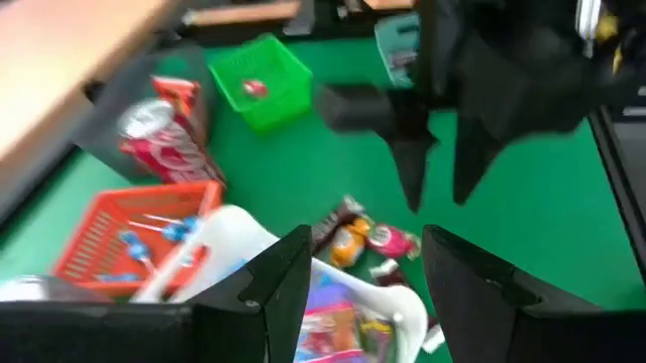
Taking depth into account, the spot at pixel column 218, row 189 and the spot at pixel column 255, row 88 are 22 cm apart.
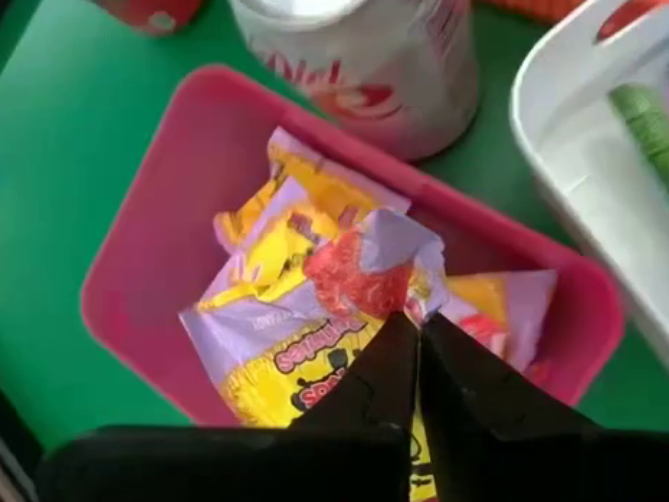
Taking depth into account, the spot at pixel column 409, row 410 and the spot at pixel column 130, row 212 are 17 cm apart.
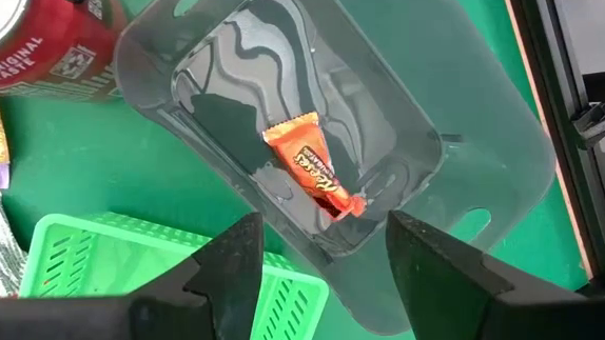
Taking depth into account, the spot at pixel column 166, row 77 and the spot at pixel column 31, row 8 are 12 cm apart.
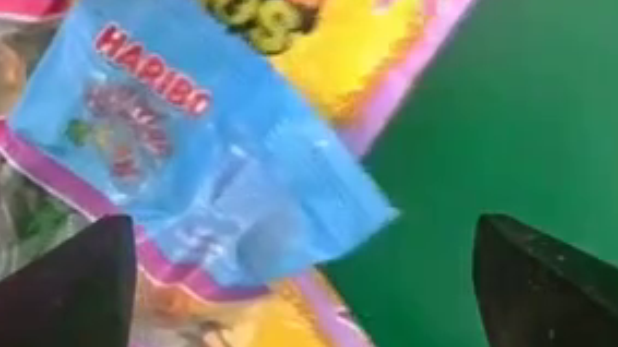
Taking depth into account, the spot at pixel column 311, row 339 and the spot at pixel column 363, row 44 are 6 cm apart.
